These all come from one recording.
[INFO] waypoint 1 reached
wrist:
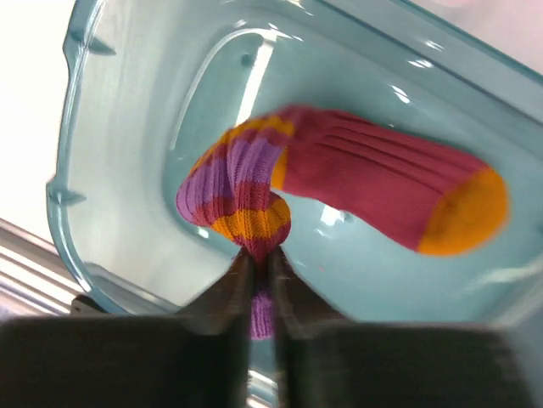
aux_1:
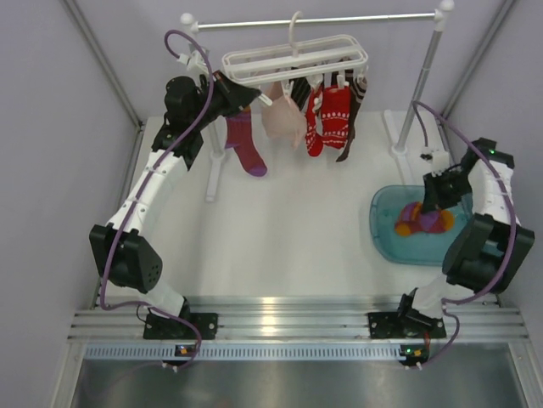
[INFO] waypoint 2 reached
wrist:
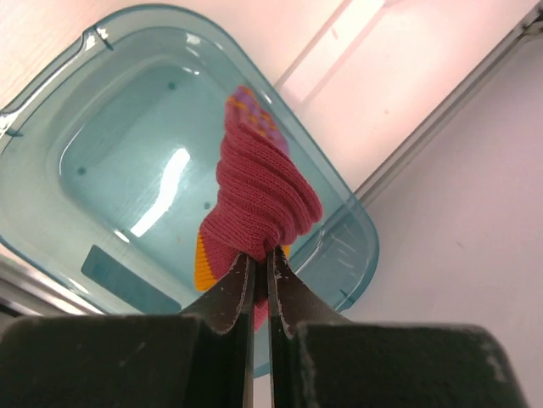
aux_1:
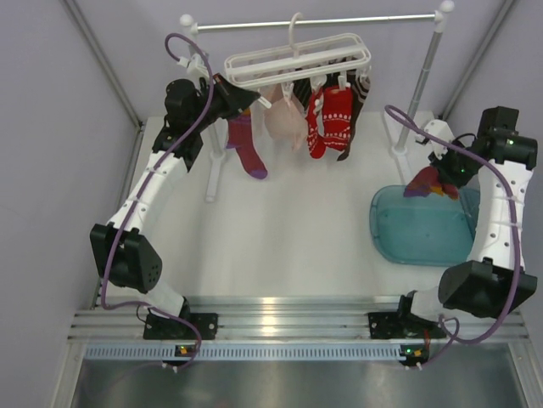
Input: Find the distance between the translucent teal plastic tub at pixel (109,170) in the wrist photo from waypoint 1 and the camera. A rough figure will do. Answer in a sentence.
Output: The estimated depth of the translucent teal plastic tub at pixel (109,170) in the wrist photo from waypoint 1 from the camera is 28 cm.
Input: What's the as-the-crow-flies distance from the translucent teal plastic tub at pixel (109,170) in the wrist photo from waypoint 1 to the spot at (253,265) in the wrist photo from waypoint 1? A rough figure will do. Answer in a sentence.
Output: The vector from the translucent teal plastic tub at pixel (109,170) in the wrist photo from waypoint 1 to the spot at (253,265) in the wrist photo from waypoint 1 has a length of 22 cm.
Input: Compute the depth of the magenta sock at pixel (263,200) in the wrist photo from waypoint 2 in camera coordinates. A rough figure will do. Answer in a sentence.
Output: In camera coordinates, the magenta sock at pixel (263,200) in the wrist photo from waypoint 2 has a depth of 14 cm.
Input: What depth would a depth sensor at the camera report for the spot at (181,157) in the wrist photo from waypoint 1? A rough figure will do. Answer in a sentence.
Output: The spot at (181,157) in the wrist photo from waypoint 1 has a depth from the camera of 26 cm.
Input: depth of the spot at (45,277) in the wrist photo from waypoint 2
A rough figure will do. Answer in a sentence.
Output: Relative to the camera, the spot at (45,277) in the wrist photo from waypoint 2 sits at a depth of 36 cm.
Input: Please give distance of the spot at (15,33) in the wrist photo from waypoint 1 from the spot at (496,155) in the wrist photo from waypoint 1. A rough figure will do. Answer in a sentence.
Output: The real-world distance between the spot at (15,33) in the wrist photo from waypoint 1 and the spot at (496,155) in the wrist photo from waypoint 1 is approximately 35 cm.
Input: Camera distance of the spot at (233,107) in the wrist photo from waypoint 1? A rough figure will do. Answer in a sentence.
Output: The image puts the spot at (233,107) in the wrist photo from waypoint 1 at a depth of 24 cm.
